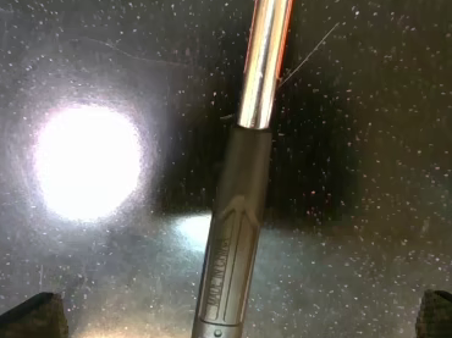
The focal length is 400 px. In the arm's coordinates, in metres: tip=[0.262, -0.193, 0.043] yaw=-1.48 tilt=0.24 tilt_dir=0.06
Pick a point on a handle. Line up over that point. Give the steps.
Handle: at (227, 270)
Where the gripper would land: (243, 254)
Error right in the image ≈ -0.005 m
Error up in the image ≈ -0.007 m
Image right, in the arm's axes = (cos(yaw), sin(yaw)) = (cos(-1.48), sin(-1.48)) = (0.091, -0.996)
Image up, in the arm's axes = (-sin(yaw), cos(yaw)) = (0.996, 0.091)
Move = error right · image right + error up · image up = -0.005 · (0.091, -0.996) + (-0.007) · (0.996, 0.091) = (-0.007, 0.004) m
Goal = tip + move = (0.262, -0.193) + (-0.007, 0.004) = (0.255, -0.189) m
Distance to move = √((-0.007)² + 0.004²) = 0.008 m
Lined up already (within 0.02 m)? 0.008 < 0.02, so yes
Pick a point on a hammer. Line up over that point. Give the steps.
Hammer: at (244, 160)
Where the gripper would land: (243, 254)
Error right in the image ≈ 0.000 m
Error up in the image ≈ 0.029 m
Image right, in the arm's axes = (cos(yaw), sin(yaw)) = (cos(-1.48), sin(-1.48)) = (0.091, -0.996)
Image up, in the arm's axes = (-sin(yaw), cos(yaw)) = (0.996, 0.091)
Move = error right · image right + error up · image up = 0.000 · (0.091, -0.996) + 0.029 · (0.996, 0.091) = (0.029, 0.003) m
Goal = tip + move = (0.262, -0.193) + (0.029, 0.003) = (0.291, -0.190) m
Distance to move = √(0.029² + 0.003²) = 0.029 m
Lined up already (within 0.02 m)? 0.029 ≥ 0.02, so no
